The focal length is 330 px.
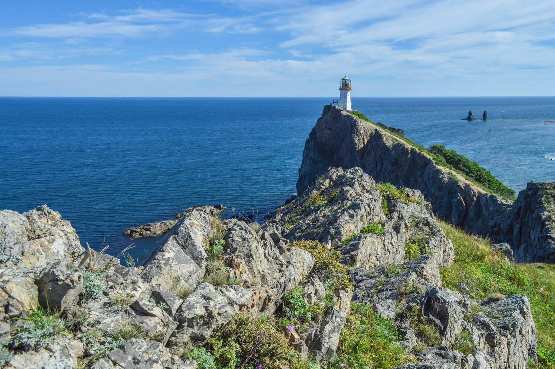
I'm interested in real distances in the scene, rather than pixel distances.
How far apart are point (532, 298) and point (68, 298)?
54.9 feet

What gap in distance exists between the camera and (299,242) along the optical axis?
10931mm

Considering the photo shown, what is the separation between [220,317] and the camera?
225 inches

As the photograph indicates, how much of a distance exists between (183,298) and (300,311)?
2614mm

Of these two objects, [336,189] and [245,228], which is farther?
[336,189]

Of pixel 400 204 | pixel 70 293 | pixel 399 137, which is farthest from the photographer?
pixel 399 137

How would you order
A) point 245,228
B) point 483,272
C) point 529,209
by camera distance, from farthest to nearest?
point 529,209
point 483,272
point 245,228

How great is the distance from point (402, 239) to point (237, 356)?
10974mm

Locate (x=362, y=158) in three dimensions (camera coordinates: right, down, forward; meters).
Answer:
(15.25, -4.71, 58.90)

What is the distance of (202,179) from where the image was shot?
212 ft

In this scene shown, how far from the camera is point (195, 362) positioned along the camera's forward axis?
5.01 meters

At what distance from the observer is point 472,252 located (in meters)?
16.7

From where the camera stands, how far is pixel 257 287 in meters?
6.77

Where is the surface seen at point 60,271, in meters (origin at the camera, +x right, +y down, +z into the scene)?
(-3.01, 1.21, 4.58)

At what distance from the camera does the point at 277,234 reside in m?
9.08

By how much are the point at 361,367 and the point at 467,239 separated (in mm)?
16307

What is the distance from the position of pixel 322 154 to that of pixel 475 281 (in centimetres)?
5410

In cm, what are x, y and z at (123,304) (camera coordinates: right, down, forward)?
(-238, 184, 509)

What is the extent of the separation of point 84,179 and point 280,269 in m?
64.0

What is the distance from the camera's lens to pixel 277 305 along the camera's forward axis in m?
7.29

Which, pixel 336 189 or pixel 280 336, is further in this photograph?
pixel 336 189

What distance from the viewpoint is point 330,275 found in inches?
347

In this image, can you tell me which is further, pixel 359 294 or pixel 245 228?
pixel 359 294
